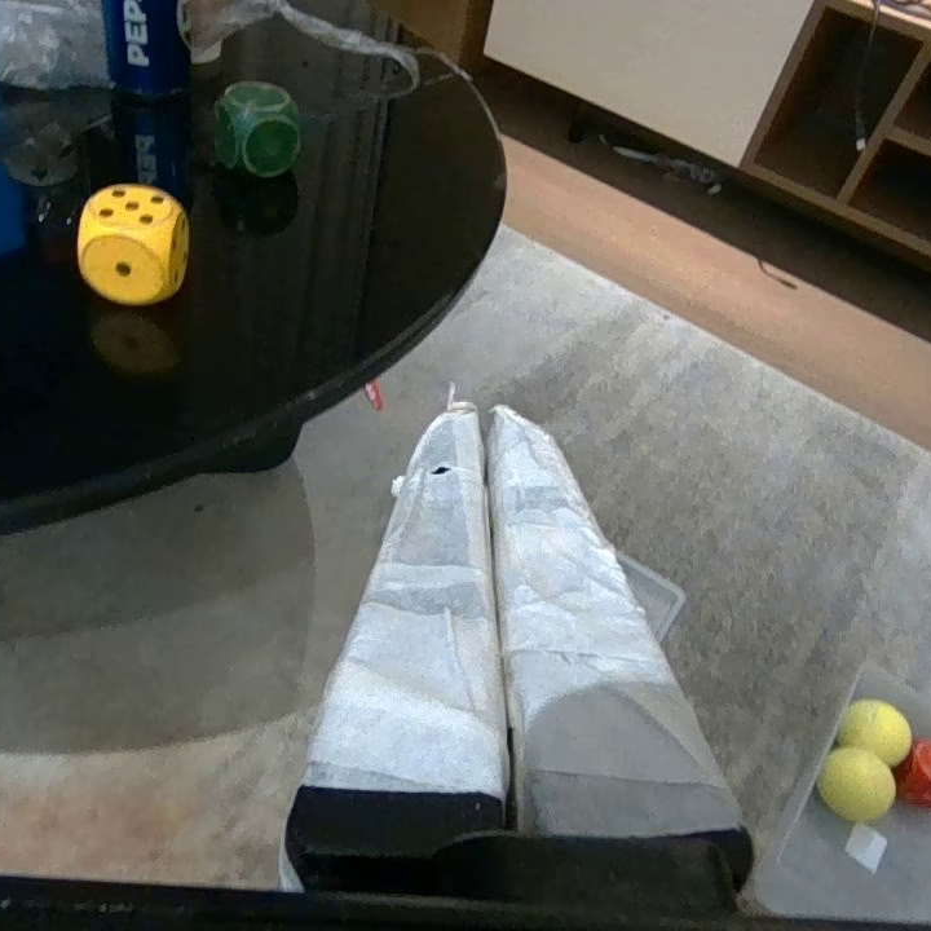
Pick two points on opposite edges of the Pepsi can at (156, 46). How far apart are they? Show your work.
True span ≈ 6.0 cm
Edges: (107, 50), (187, 44)
Span in the image = √((187 − 107)² + (50 − 44)²) = 80 px
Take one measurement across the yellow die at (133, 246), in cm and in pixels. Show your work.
True span ≈ 6.6 cm
Edges: (133, 185), (133, 304)
Span in the image = 304 − 185 = 119 px
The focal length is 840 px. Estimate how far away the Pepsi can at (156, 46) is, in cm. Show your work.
Distance from the camera = focal length × true span / span in the image = 840 × 6.0 / 80 = 63.0 cm
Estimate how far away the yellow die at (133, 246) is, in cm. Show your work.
Distance from the camera = focal length × true span / span in the image = 840 × 6.6 / 119 = 46.6 cm
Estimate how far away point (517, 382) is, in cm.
117.8
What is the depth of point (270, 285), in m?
0.509
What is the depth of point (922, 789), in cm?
80.0
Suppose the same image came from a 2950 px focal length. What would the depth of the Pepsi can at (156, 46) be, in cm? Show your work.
Distance from the camera = focal length × true span / span in the image = 2950 × 6.0 / 80 = 221.2 cm
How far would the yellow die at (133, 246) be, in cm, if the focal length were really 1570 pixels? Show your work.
Distance from the camera = focal length × true span / span in the image = 1570 × 6.6 / 119 = 87.1 cm
